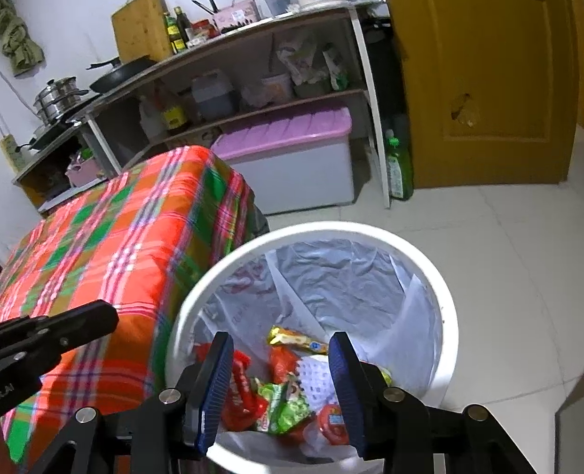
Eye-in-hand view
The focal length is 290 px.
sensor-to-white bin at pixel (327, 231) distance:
29.8 cm.
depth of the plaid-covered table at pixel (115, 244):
30.6 cm.
